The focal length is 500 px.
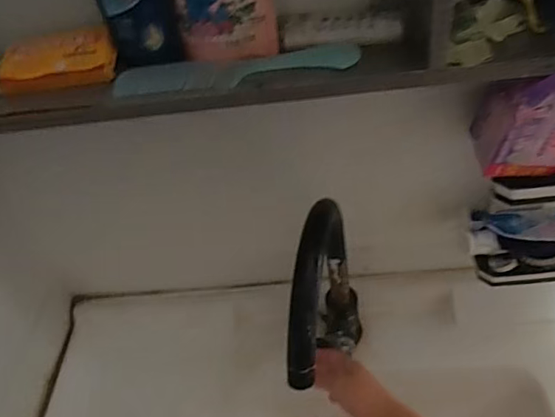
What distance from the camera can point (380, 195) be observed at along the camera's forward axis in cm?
65.8

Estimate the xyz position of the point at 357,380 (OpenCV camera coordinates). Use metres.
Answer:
(0.082, 0.176, 0.509)

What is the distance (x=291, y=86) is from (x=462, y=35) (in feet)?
0.470

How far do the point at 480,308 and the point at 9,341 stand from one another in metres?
0.614

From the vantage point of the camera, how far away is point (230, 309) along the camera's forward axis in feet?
2.422

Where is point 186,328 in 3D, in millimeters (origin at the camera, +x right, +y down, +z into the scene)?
(-133, 176, 727)

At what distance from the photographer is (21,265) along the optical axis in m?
0.647

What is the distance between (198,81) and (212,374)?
438mm

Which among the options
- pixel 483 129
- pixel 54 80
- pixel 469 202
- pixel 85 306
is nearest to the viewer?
pixel 54 80

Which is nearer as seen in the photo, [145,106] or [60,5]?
[145,106]

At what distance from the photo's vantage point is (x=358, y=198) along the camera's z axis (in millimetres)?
671

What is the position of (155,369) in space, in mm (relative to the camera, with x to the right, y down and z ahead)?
(-170, 225, 694)

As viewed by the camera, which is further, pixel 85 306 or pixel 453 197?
pixel 85 306

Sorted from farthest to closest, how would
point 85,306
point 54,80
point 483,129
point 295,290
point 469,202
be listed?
point 85,306
point 469,202
point 483,129
point 54,80
point 295,290

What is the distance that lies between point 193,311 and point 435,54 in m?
0.510

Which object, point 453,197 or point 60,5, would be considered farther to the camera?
point 453,197

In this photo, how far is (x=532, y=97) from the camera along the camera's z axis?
418 millimetres

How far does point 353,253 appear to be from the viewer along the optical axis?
0.696 meters

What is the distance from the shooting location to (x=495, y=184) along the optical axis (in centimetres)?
49.4

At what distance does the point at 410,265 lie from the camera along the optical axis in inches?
26.22

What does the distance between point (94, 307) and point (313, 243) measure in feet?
1.545

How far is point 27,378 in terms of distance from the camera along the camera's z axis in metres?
0.631

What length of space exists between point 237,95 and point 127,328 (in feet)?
1.492
